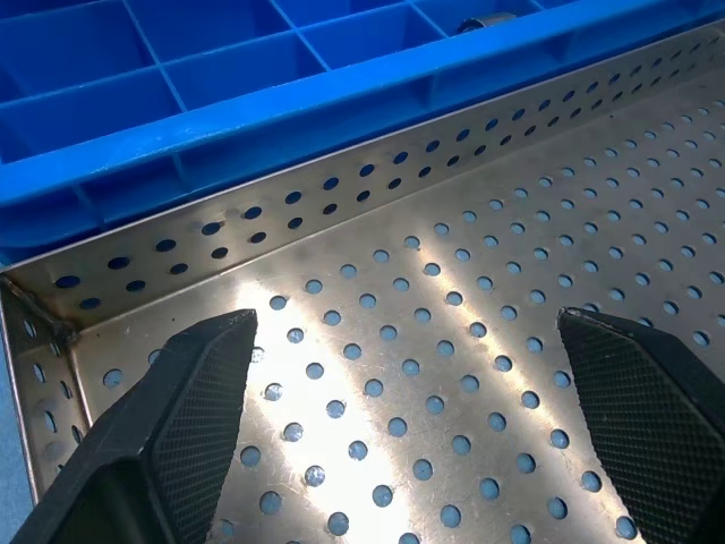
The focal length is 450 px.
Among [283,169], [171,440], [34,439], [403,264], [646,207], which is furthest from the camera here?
[646,207]

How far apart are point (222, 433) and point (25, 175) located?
0.304 feet

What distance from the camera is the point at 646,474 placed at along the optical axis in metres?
0.072

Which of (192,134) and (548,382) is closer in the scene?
(192,134)

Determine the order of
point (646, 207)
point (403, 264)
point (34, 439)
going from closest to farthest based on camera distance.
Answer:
point (34, 439), point (403, 264), point (646, 207)

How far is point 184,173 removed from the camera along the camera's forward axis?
0.137 m

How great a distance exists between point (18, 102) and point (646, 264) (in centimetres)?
26.1

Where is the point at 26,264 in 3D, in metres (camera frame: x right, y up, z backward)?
(-0.094, 0.001, -0.127)

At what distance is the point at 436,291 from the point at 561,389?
5.9cm

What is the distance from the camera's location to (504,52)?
0.169 meters

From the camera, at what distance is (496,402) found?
16.2cm

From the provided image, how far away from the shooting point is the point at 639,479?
7.4 cm

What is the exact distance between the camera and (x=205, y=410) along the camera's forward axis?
7.2 cm

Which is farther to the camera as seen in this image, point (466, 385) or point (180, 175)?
point (466, 385)

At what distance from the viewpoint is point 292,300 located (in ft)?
0.576

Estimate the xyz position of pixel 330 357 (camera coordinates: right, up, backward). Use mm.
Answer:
(-9, -32, -165)

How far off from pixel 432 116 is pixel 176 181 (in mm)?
102

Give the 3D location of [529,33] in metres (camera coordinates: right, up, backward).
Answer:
(0.069, 0.093, -0.173)

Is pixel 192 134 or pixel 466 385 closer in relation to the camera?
pixel 192 134

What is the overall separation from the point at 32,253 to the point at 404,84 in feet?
0.450

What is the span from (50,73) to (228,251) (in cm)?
12.2

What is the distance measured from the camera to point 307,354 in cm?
16.5

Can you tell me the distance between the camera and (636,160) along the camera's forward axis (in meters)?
0.235
